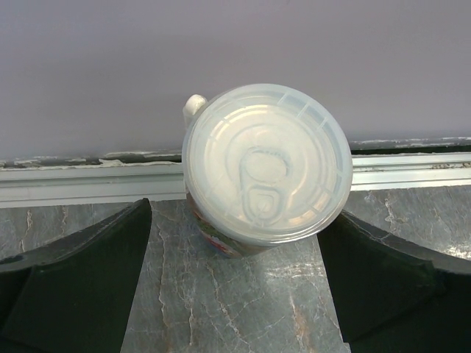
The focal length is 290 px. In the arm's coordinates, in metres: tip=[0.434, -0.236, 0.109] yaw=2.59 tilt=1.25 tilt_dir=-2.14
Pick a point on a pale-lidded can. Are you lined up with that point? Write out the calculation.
Pale-lidded can: at (267, 157)
Spot straight below the gripper: (231, 209)
Offset right in the picture: about 0.011 m
Offset up in the picture: about 0.007 m
Picture right, in the arm's axes = (cos(yaw), sin(yaw)) = (cos(2.59), sin(2.59)) = (-0.852, 0.524)
Picture up, in the arm's axes = (-sin(yaw), cos(yaw)) = (-0.524, -0.852)
Move = offset right * picture right + offset up * picture up = 0.011 * (-0.852, 0.524) + 0.007 * (-0.524, -0.852) = (-0.013, 0.000) m
Goal = tip + move = (0.434, -0.236) + (-0.013, 0.000) = (0.421, -0.236) m
Length of the move = sqrt((-0.013)^2 + 0.000^2) = 0.013 m
Lined up (within 0.02 m)? 0.013 < 0.02, so yes
